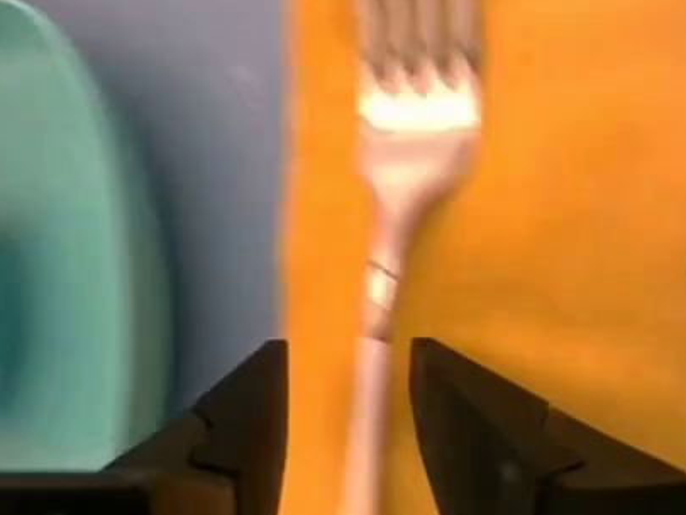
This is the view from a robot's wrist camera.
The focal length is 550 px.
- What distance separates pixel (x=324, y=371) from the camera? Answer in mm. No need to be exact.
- 133 mm
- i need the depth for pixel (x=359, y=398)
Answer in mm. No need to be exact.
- 125 mm
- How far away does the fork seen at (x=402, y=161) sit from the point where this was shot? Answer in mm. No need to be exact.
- 121 mm
